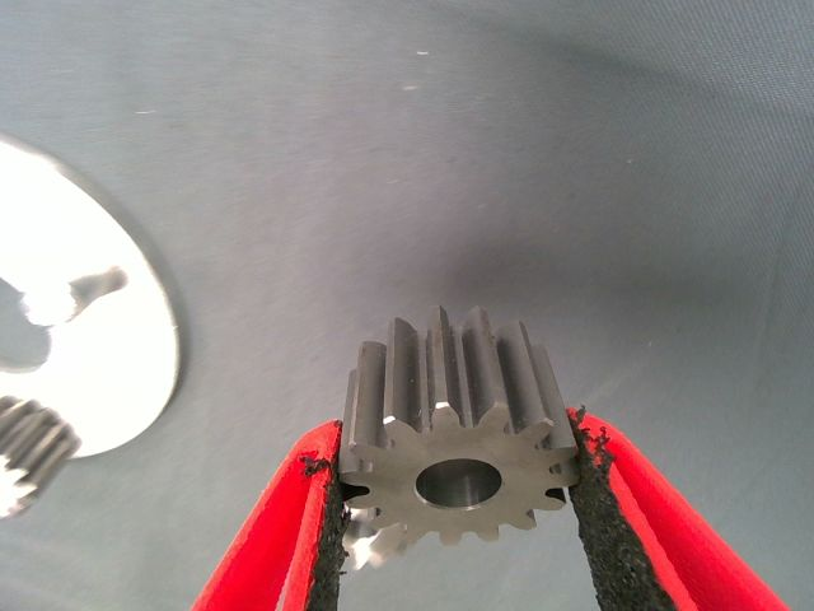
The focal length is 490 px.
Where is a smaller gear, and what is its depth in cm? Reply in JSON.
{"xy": [459, 446], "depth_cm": 7.8}
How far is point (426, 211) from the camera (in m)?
0.16
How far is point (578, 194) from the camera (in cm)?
16.1
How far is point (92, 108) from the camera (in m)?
0.15
